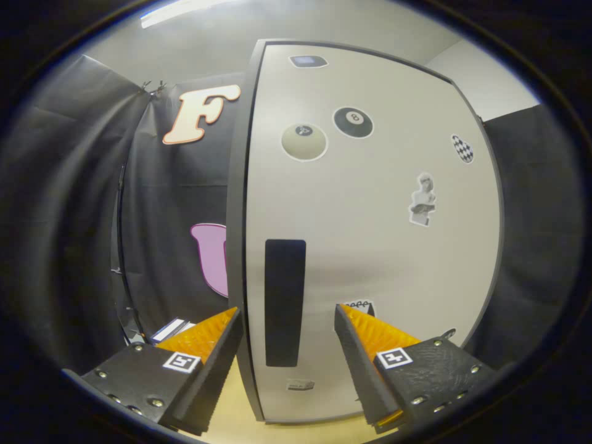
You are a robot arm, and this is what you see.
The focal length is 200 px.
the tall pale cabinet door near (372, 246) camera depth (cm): 17.5
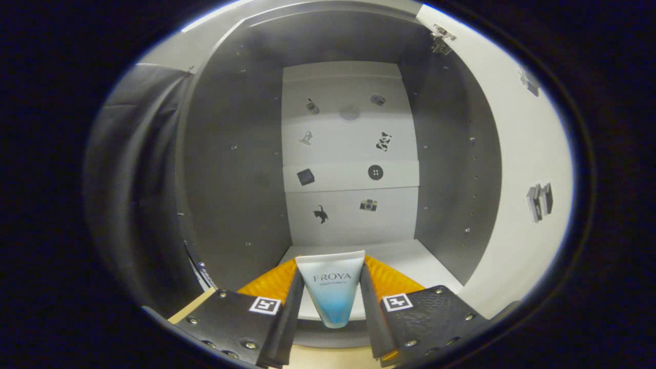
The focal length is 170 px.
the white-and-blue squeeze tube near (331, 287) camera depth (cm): 11.3
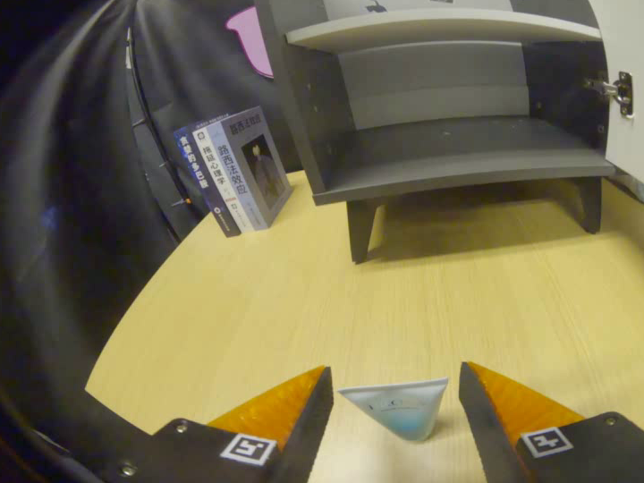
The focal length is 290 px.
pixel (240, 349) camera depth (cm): 33.9
